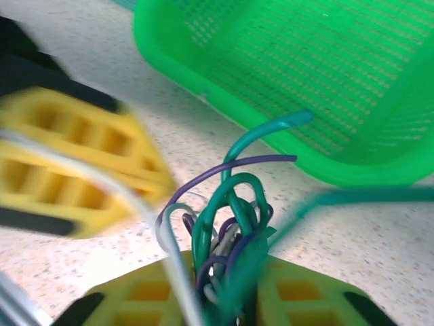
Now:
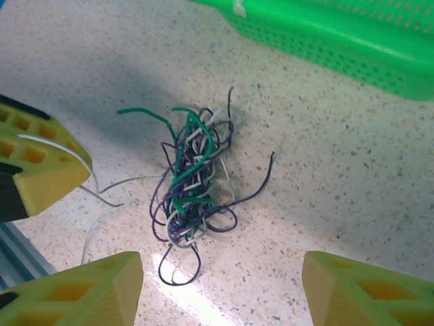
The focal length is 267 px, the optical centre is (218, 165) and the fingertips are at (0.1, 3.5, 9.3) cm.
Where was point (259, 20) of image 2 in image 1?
[216, 108]
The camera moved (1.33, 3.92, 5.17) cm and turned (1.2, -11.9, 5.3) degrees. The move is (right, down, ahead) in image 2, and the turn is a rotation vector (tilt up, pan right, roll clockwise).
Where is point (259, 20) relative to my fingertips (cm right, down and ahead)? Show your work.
In image 1: (216, 108)
Lens distortion: small
Without the rotation = (216, 108) rotated by (-1.2, 11.9, -5.3) degrees = (267, 111)
Parallax in y = 111 − 20 = 91 px
Pixels from centre = 111 − 165 = -54 px
Depth = (focal length × move down − pixels from centre × move ahead) ÷ parallax = (267 × 3.92 − (-54) × 5.17) ÷ 91 = (1046.64 − (-279.18)) ÷ 91 = 1325.82 ÷ 91 = 14.6 cm
Right of the camera = (x − centre x) × depth ÷ focal length = (259 − 218) × 14.6 ÷ 267 = 2.2 cm
Down from the camera = (y − centre y) × depth ÷ focal length = (20 − 165) × 14.6 ÷ 267 = -7.9 cm
Offset = (right, down, depth) − fingertips = (2.2, -7.9, 14.6) − (0.1, 3.5, 9.3) = (2.1, -11.4, 5.3) cm
Is that point where the fingertips would close? no
